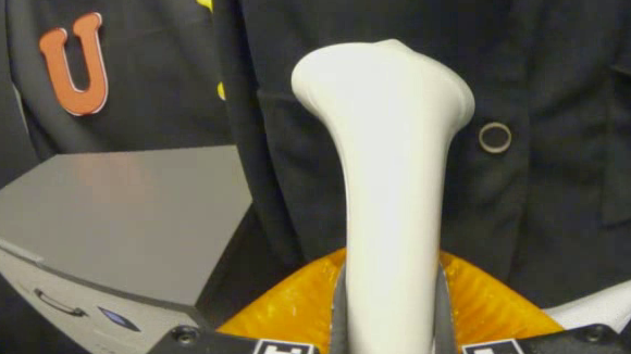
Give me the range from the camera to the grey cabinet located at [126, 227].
12.6 in

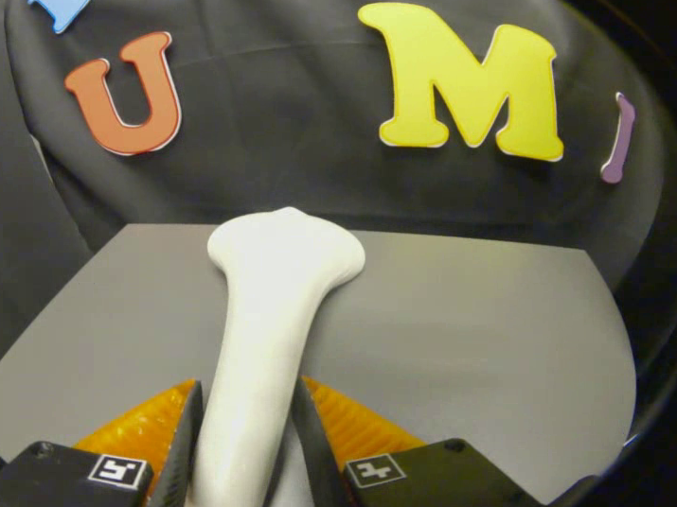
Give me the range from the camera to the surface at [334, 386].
5.8 in

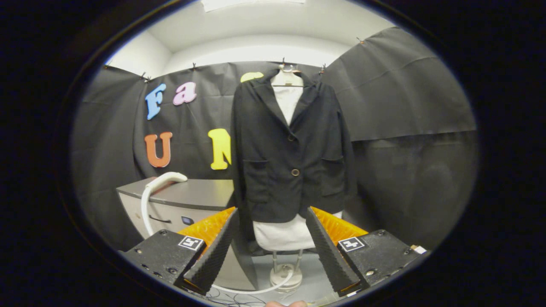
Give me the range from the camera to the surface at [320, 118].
16.9 in

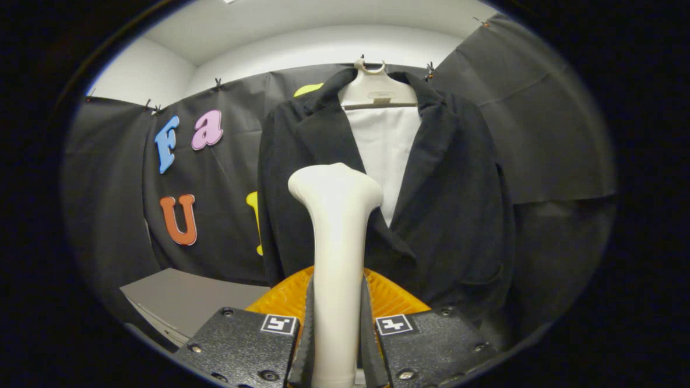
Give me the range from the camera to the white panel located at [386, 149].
9.2 in

